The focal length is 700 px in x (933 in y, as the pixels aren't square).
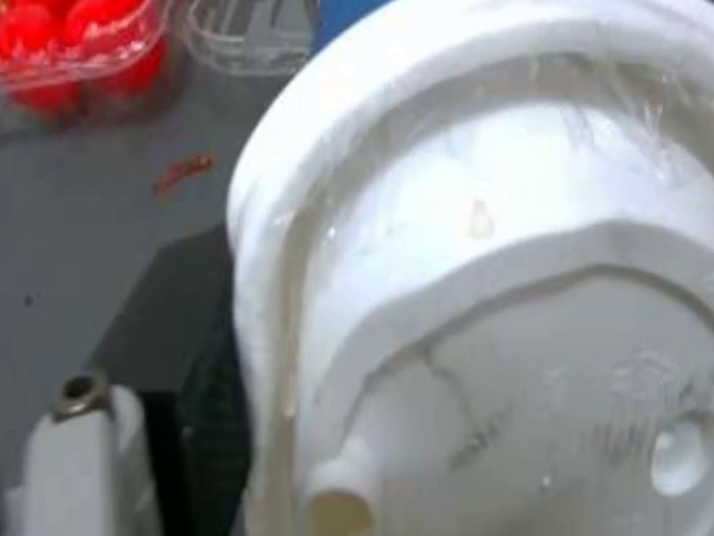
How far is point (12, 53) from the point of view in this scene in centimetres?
24.4

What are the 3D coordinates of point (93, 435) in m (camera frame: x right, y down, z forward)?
(-0.028, 0.013, 0.081)

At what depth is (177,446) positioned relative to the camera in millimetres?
90

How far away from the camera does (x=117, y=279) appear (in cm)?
20.7

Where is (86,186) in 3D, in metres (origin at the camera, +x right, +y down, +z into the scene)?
(-0.084, -0.020, 0.232)

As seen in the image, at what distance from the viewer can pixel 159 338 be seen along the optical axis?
0.316 feet

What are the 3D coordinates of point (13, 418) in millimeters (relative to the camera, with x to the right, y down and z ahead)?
(-85, 28, 191)

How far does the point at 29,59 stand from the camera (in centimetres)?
24.0

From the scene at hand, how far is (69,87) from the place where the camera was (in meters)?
0.240

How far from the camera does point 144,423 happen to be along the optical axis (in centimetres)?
8.9

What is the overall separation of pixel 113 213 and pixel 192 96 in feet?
0.135

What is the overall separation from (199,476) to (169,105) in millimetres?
167

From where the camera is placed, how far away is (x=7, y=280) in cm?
21.9

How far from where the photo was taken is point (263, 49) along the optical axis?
24.2cm

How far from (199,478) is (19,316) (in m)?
0.139
